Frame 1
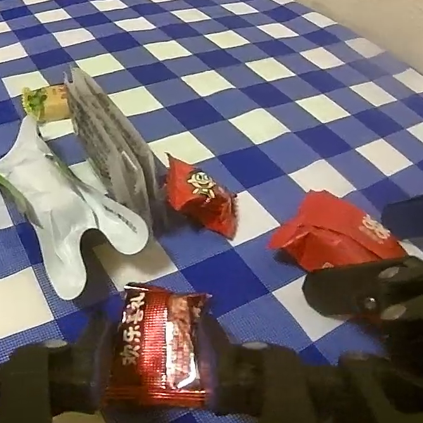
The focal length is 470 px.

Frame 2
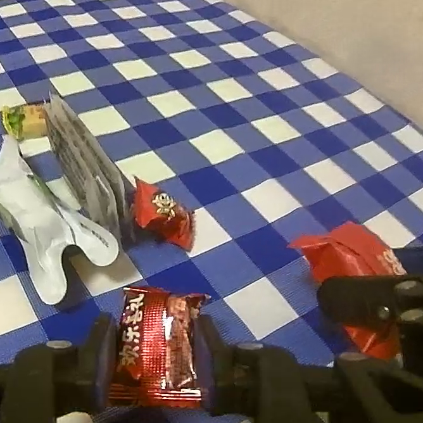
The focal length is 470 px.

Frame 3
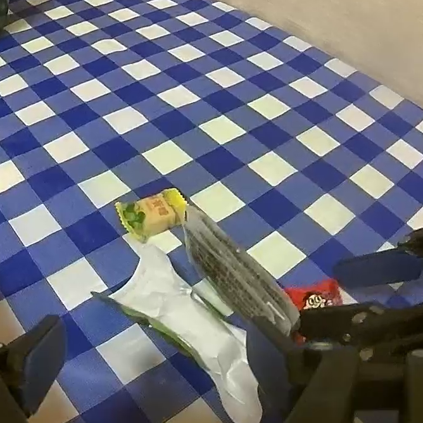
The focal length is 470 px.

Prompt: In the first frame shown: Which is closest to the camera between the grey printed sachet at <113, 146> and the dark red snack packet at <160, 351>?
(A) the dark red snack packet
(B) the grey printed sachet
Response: (A) the dark red snack packet

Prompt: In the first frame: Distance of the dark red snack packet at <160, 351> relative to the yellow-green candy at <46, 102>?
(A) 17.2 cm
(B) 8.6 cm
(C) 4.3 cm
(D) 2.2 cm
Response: (A) 17.2 cm

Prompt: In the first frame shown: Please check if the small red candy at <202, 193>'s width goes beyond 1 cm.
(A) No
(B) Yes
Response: (B) Yes

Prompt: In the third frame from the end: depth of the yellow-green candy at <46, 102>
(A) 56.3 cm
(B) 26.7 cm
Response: (B) 26.7 cm

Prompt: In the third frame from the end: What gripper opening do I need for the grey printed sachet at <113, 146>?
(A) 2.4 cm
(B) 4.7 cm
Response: (A) 2.4 cm

